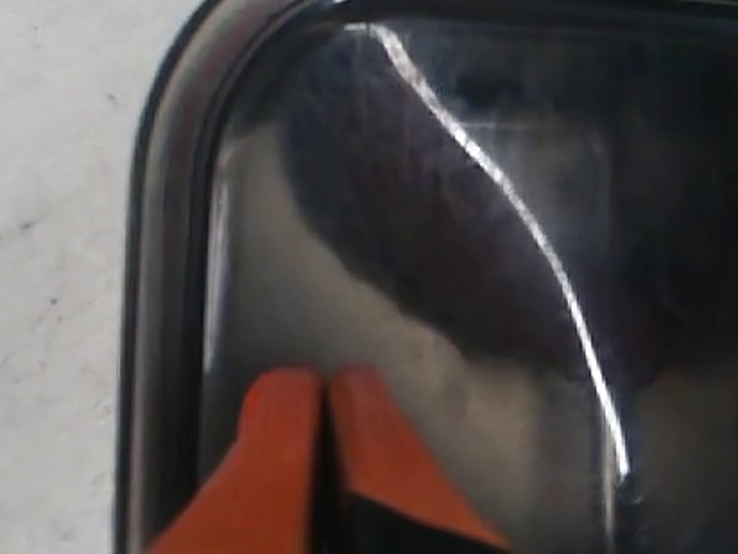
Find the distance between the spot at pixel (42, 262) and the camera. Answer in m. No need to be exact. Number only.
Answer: 0.17
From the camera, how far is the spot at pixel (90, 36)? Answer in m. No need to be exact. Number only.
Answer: 0.17
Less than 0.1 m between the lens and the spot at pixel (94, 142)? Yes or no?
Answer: no
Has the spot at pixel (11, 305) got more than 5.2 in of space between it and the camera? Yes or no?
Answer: yes
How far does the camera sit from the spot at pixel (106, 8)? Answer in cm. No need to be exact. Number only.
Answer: 17
